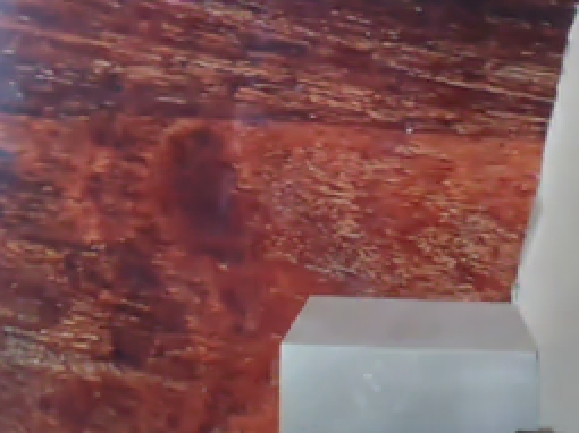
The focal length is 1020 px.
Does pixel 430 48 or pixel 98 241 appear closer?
pixel 430 48

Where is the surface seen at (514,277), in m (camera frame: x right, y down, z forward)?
(0.083, 0.023, 0.376)

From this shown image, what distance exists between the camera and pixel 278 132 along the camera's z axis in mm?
388

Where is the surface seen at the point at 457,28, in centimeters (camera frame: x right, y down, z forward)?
(6.1, -6.9, 37.1)

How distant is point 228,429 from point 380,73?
0.147m

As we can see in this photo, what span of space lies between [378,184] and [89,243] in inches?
4.43

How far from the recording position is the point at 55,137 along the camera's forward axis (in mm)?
404

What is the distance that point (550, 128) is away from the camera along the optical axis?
14.36 inches

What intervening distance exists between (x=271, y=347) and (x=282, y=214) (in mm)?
51

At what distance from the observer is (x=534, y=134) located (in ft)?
1.212

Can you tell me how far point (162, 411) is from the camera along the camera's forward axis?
406 millimetres

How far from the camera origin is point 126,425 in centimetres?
40.9

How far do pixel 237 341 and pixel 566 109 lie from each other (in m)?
0.151

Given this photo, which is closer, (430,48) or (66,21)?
(430,48)

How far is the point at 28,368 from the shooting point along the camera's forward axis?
414 millimetres

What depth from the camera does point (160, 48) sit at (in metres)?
0.394

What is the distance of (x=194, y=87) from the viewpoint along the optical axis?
0.393 meters

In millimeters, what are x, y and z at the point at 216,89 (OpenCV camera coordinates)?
(-27, -48, 391)

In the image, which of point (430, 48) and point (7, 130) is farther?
point (7, 130)

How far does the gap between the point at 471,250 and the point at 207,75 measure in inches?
4.68

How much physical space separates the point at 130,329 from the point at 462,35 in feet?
0.552
